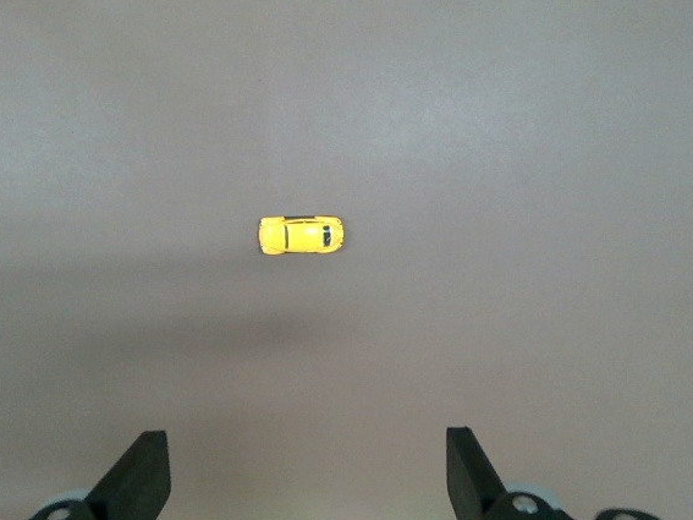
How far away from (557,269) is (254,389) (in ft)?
1.424

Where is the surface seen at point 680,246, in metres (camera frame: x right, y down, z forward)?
(0.429, -0.017, 0.609)

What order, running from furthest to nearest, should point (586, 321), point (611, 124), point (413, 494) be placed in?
1. point (413, 494)
2. point (586, 321)
3. point (611, 124)

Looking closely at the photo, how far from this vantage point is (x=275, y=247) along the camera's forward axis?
587mm

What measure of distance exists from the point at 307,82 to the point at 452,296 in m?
0.327

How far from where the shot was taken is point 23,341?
635 millimetres

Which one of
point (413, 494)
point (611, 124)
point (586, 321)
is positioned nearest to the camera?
point (611, 124)

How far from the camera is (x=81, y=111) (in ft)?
1.912

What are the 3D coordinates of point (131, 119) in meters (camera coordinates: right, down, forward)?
(-0.268, -0.175, 0.584)

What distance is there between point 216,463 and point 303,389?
0.169 m

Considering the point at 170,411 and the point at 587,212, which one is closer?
the point at 587,212

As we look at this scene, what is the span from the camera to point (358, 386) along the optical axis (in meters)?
0.645

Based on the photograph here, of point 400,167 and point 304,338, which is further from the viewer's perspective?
point 304,338

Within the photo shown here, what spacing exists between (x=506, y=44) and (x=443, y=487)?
0.594 metres

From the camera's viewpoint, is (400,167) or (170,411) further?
(170,411)

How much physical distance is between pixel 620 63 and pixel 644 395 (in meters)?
0.436

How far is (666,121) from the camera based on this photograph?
22.90 inches

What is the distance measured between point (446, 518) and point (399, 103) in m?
0.580

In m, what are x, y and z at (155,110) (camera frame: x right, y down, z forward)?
(-0.237, -0.185, 0.582)

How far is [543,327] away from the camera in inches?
24.74

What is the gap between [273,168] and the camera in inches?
23.42

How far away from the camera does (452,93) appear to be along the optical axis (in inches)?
22.74

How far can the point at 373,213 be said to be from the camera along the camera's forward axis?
0.604 m
